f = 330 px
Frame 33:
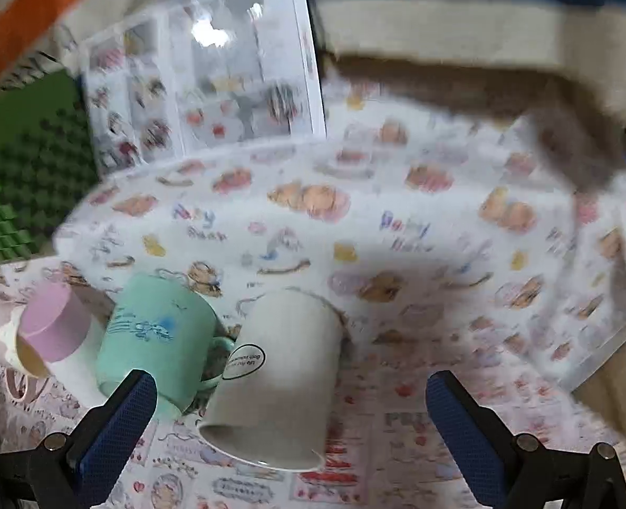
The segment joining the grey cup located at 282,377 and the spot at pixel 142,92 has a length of 272 millimeters.
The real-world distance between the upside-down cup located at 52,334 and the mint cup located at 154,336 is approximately 93 millimeters.
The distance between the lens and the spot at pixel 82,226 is 211 millimeters.
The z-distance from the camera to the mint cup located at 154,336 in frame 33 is 205 millimeters.
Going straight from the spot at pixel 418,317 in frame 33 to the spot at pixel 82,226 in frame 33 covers 284 millimeters.
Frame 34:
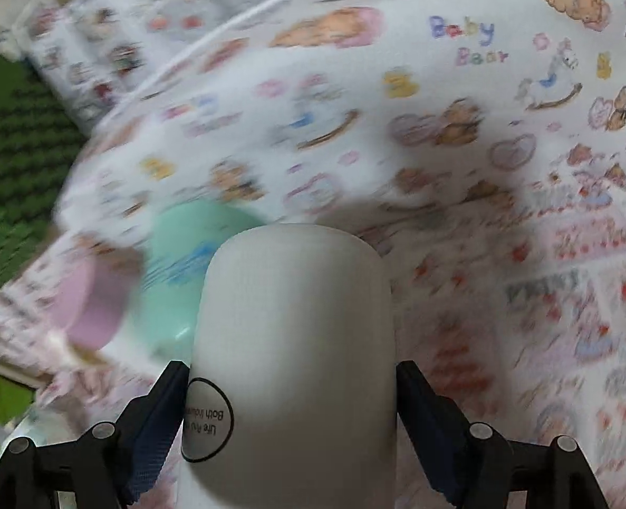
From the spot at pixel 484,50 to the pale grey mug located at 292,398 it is 155 millimeters.
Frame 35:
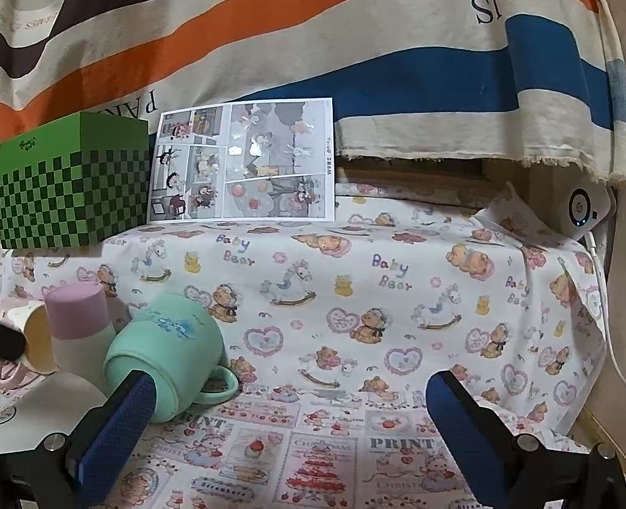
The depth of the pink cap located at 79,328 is 225 millimeters.
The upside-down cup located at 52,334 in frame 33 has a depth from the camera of 189 millimeters.
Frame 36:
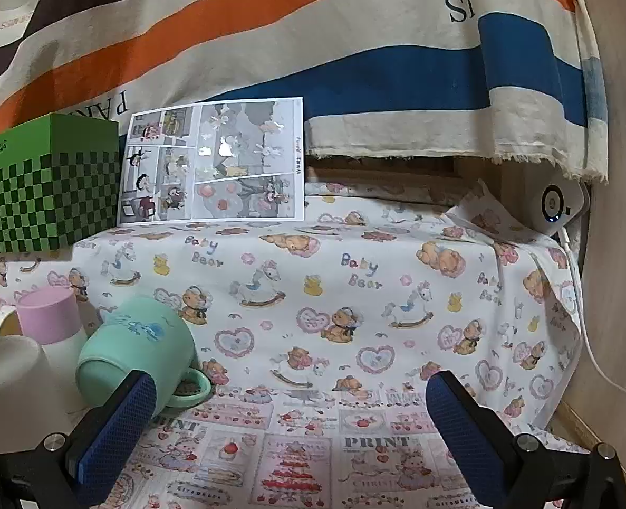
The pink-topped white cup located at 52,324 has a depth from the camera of 207 millimeters.
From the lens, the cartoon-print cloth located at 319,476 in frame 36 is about 190 millimeters away.
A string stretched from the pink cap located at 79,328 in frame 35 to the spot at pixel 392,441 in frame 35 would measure 285 millimeters.
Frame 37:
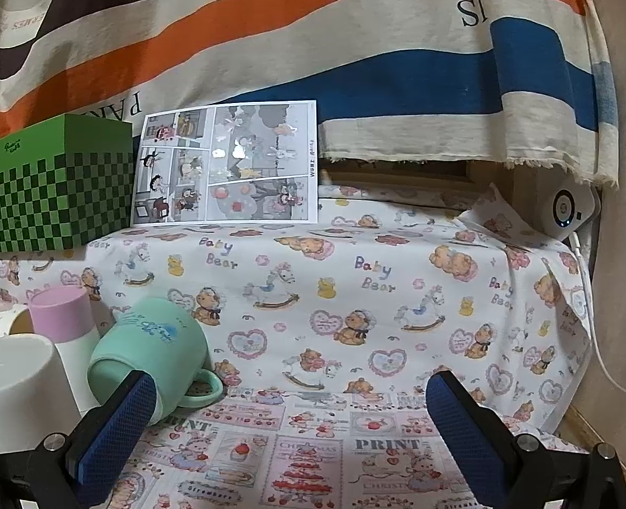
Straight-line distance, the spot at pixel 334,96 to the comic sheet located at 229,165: 150 millimeters.
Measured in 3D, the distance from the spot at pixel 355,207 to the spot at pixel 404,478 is 284 millimeters.
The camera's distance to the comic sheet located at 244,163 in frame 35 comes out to 368 millimeters.
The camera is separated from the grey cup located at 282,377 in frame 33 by 180 millimeters.
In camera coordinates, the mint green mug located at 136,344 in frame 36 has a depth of 215 millimeters.
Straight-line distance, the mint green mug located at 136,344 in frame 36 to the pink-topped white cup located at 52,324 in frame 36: 89 millimeters.
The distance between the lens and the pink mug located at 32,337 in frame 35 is 243 millimeters.
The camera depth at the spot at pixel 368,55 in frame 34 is 116 millimeters.
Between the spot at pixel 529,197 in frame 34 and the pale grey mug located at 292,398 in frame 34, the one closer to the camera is the pale grey mug located at 292,398 in frame 34.
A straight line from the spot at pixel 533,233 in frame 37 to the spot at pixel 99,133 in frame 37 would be 512 millimeters long.
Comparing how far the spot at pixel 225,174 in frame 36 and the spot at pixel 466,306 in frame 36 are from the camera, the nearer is the spot at pixel 466,306 in frame 36.
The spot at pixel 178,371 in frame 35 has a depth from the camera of 219 millimeters.
